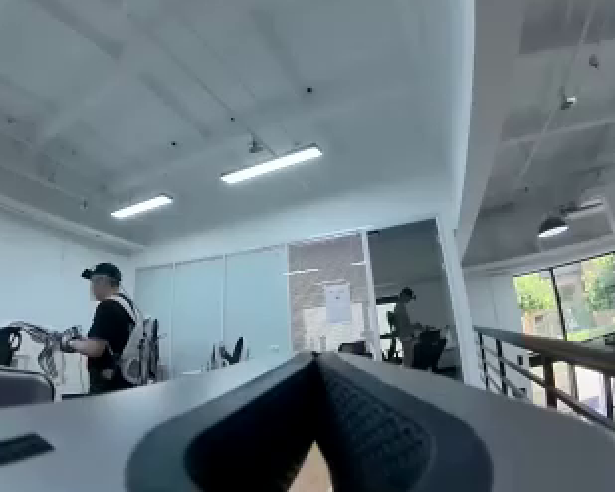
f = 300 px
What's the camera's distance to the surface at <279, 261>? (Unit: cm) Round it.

Approx. 412 centimeters

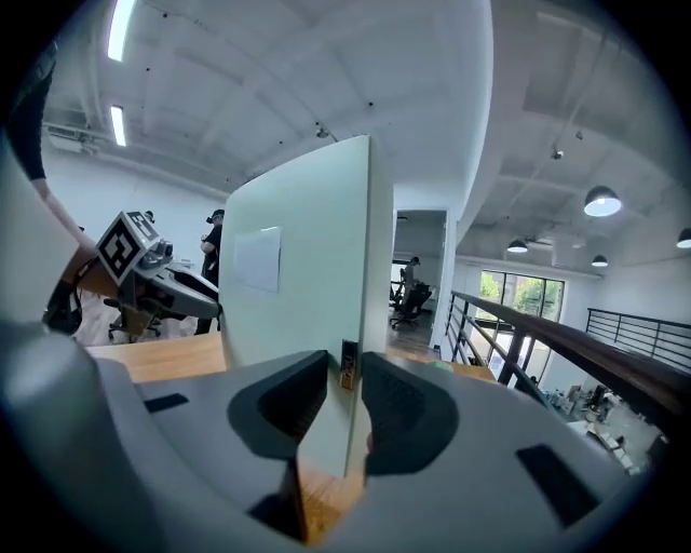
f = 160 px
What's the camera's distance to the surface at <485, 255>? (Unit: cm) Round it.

Approx. 411 centimeters

